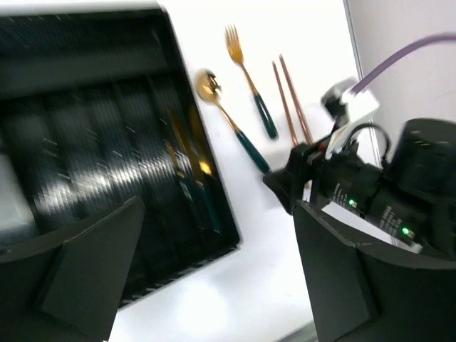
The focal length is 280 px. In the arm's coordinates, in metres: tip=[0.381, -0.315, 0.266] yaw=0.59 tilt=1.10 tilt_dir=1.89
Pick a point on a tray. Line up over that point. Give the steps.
Tray: at (92, 82)
Spot straight below the gripper: (136, 210)
Error right in the image ≈ -0.065 m
Error up in the image ≈ 0.144 m
Image right, in the arm's axes = (cos(yaw), sin(yaw)) = (cos(0.59), sin(0.59)) = (0.831, 0.556)
Image up, in the arm's axes = (-sin(yaw), cos(yaw)) = (-0.556, 0.831)
Move = error right * image right + error up * image up = -0.065 * (0.831, 0.556) + 0.144 * (-0.556, 0.831) = (-0.134, 0.084) m
New position = tip + move = (0.381, -0.315) + (-0.134, 0.084) = (0.247, -0.231) m
Distance to move = sqrt((-0.134)^2 + 0.084^2) = 0.158 m
Lined up to begin with (within 0.02 m)? 0.158 >= 0.02, so no
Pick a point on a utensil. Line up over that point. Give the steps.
Utensil: at (179, 130)
Spot straight below the gripper: (136, 210)
Error right in the image ≈ 0.049 m
Error up in the image ≈ 0.113 m
Image right, in the arm's axes = (cos(yaw), sin(yaw)) = (cos(0.59), sin(0.59)) = (0.831, 0.556)
Image up, in the arm's axes = (-sin(yaw), cos(yaw)) = (-0.556, 0.831)
Move = error right * image right + error up * image up = 0.049 * (0.831, 0.556) + 0.113 * (-0.556, 0.831) = (-0.022, 0.121) m
New position = tip + move = (0.381, -0.315) + (-0.022, 0.121) = (0.359, -0.194) m
Distance to move = sqrt((-0.022)^2 + 0.121^2) = 0.123 m
Lined up to begin with (within 0.02 m)? 0.123 >= 0.02, so no
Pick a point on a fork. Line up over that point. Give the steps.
Fork: at (233, 45)
Spot straight below the gripper: (136, 210)
Error right in the image ≈ 0.135 m
Error up in the image ≈ 0.270 m
Image right, in the arm's axes = (cos(yaw), sin(yaw)) = (cos(0.59), sin(0.59)) = (0.831, 0.556)
Image up, in the arm's axes = (-sin(yaw), cos(yaw)) = (-0.556, 0.831)
Move = error right * image right + error up * image up = 0.135 * (0.831, 0.556) + 0.270 * (-0.556, 0.831) = (-0.038, 0.299) m
New position = tip + move = (0.381, -0.315) + (-0.038, 0.299) = (0.343, -0.016) m
Distance to move = sqrt((-0.038)^2 + 0.299^2) = 0.301 m
Lined up to begin with (within 0.02 m)? 0.301 >= 0.02, so no
